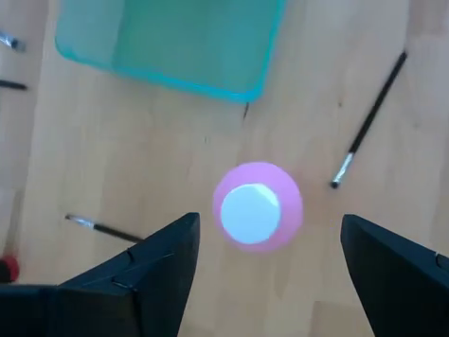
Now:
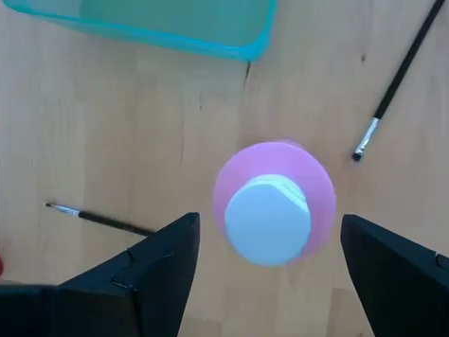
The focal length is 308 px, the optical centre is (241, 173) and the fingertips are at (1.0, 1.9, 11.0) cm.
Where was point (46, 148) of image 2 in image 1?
[71, 167]
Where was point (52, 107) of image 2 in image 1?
[80, 135]
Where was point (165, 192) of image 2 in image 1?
[169, 209]
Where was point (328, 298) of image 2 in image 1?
[310, 310]
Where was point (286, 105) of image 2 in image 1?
[276, 141]
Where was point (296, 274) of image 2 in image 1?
[283, 287]
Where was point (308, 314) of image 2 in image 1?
[291, 325]
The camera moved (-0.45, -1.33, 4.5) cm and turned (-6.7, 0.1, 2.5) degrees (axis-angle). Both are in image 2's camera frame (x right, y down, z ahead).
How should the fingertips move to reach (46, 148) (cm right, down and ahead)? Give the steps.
Same point in image 1: (71, 167)
Lens distortion: small
Without the rotation = (71, 167) rotated by (6.7, -0.1, -2.5) degrees = (68, 138)
Disparity in x = 68 − 46 = 22 px
Pixels from centre = 68 − 241 = -173 px
Depth = (focal length × move right − pixels from centre × move ahead) / disparity = (308 × (-0.45) − (-173) × 4.5) / 22 = (-138.6 − (-778.5)) / 22 = 639.9 / 22 = 29.1 cm
Right of the camera ≈ -18.7 cm
Down from the camera ≈ -2.4 cm
From the fingertips = (right, down, depth) − fingertips = (-18.7, -2.4, 29.1) − (1.0, 1.9, 11.0) = (-19.7, -4.3, 18.1) cm
Would the fingertips close on that exact spot? no
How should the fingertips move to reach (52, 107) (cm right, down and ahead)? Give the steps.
Same point in image 1: (80, 135)
Lens distortion: small
Without the rotation = (80, 135) rotated by (6.7, -0.1, -2.5) degrees = (74, 105)
Disparity in x = 74 − 52 = 22 px
Pixels from centre = 74 − 241 = -167 px
Depth = (focal length × move right − pixels from centre × move ahead) / disparity = (308 × (-0.45) − (-167) × 4.5) / 22 = (-138.6 − (-751.5)) / 22 = 612.9 / 22 = 27.9 cm
Right of the camera ≈ -17.3 cm
Down from the camera ≈ -6.1 cm
From the fingertips = (right, down, depth) − fingertips = (-17.3, -6.1, 27.9) − (1.0, 1.9, 11.0) = (-18.3, -8.0, 16.9) cm
Would the fingertips close on that exact spot? no
